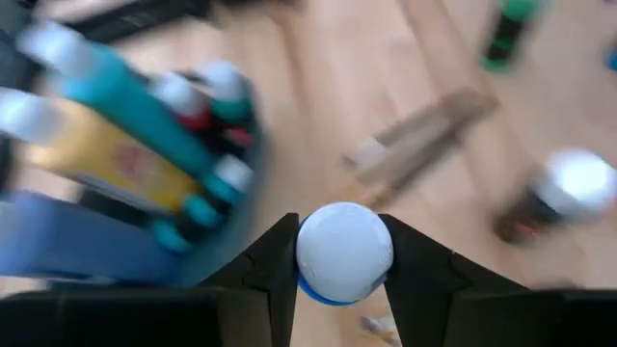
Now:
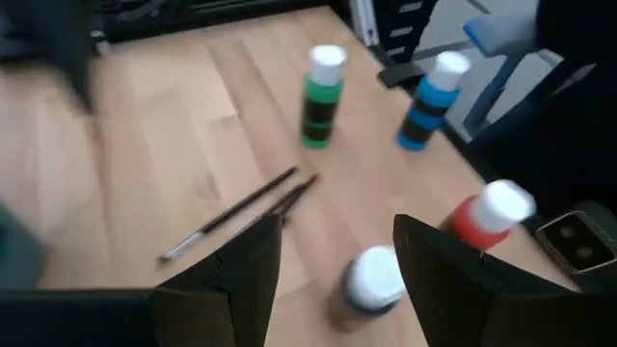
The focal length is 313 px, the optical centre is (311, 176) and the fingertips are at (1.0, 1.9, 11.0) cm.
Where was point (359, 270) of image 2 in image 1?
[552, 176]
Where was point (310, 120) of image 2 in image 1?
[496, 39]
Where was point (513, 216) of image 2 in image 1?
out of view
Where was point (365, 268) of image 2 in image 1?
[561, 173]
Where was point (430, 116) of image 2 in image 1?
out of view
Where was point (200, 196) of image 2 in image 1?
[376, 109]
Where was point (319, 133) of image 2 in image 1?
[505, 54]
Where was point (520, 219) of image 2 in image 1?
out of view
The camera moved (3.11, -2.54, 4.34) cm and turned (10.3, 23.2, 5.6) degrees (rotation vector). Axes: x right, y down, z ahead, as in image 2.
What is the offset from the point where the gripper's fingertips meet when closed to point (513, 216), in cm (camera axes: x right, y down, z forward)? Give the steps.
Same point in image 1: out of view, so can't triangulate
Depth ≈ 18.1 cm
Right of the camera = (x - centre x) × depth / focal length = (513 - 311) × 18.1 / 313 = 11.7 cm
Down from the camera = (y - centre y) × depth / focal length = (216 - 176) × 18.1 / 313 = 2.3 cm
From the fingertips = (right, down, depth) - fingertips = (11.7, 2.3, 18.1) - (1.0, 1.9, 11.0) = (10.7, 0.4, 7.1) cm
Between the fingers? no
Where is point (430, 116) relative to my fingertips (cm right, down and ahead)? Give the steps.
Same point in image 1: out of view, so can't triangulate
Depth ≈ 28.6 cm
Right of the camera = (x - centre x) × depth / focal length = (430 - 311) × 28.6 / 313 = 10.9 cm
Down from the camera = (y - centre y) × depth / focal length = (116 - 176) × 28.6 / 313 = -5.5 cm
From the fingertips = (right, down, depth) - fingertips = (10.9, -5.5, 28.6) - (1.0, 1.9, 11.0) = (9.9, -7.4, 17.6) cm
Between the fingers? no
